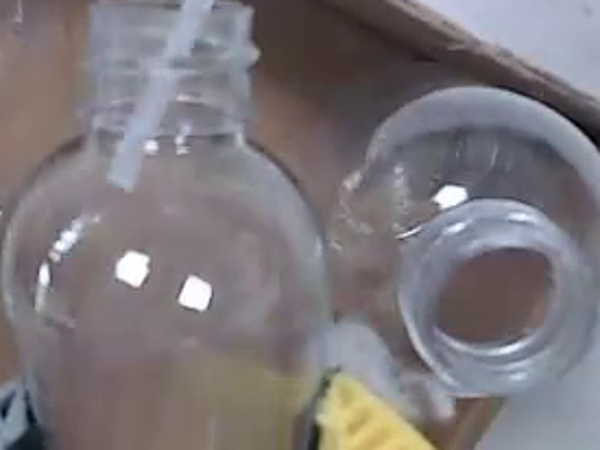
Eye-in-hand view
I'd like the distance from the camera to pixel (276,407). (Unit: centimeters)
12.1 centimeters
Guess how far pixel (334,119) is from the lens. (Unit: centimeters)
21.0 centimeters
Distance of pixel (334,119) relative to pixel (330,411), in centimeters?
9.5 centimeters
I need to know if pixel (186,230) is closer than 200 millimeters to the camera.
yes
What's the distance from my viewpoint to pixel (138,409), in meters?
0.114 meters
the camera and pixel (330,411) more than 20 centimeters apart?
no
